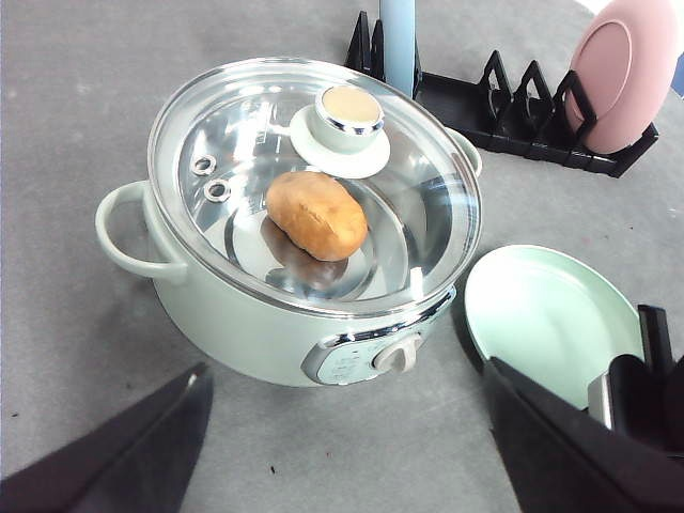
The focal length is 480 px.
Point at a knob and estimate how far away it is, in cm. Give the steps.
Position in the image: (398, 357)
Endpoints: (377, 368), (418, 347)
Apparent span = sqrt((418 - 377)^2 + (368 - 347)^2) = 46 px
Real span: about 3.2 cm
Depth = focal length * real span / apparent span = 480 * 3.2 / 46 = 33.4 cm
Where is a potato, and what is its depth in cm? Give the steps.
Position in the image: (310, 205)
Endpoints: (280, 176), (354, 250)
Apparent span = sqrt((354 - 280)^2 + (250 - 176)^2) = 105 px
Real span: about 8.9 cm
Depth = focal length * real span / apparent span = 480 * 8.9 / 105 = 40.7 cm
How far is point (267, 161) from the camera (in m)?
0.441
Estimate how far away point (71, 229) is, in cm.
42.8
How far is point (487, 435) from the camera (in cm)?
42.3
